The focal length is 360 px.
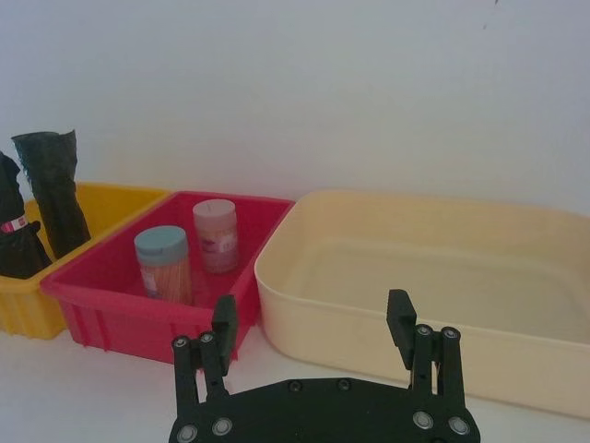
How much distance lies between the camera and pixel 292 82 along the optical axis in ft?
1.562

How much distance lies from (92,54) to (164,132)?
5.66 inches

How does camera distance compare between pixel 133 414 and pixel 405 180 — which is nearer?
pixel 133 414

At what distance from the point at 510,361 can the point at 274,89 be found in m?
0.405

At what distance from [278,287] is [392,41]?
31.2 cm

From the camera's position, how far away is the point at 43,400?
291 mm

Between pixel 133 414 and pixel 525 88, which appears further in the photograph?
pixel 525 88

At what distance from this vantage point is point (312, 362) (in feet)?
1.026

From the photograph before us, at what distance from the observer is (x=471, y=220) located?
0.453 m

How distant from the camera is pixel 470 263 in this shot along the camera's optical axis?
439 mm

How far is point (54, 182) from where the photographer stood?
0.371 m

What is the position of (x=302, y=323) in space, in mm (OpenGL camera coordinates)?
(5, -82, -292)

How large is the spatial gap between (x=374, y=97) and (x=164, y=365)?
1.250 feet

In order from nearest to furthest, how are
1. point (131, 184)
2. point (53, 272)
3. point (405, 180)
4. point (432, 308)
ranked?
point (53, 272), point (432, 308), point (405, 180), point (131, 184)

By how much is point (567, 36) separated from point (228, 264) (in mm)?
437

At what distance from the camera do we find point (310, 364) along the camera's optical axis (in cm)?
31.6

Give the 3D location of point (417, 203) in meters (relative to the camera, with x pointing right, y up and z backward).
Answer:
(0.154, 0.023, -0.464)

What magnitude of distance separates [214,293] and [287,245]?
0.319 ft

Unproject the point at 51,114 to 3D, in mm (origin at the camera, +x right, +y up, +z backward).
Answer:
(-403, 175, -588)

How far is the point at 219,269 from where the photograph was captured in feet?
1.399

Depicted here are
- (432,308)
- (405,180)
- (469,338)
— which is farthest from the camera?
(405,180)

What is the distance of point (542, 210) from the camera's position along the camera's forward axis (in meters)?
0.432

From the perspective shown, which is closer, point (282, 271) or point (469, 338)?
point (469, 338)
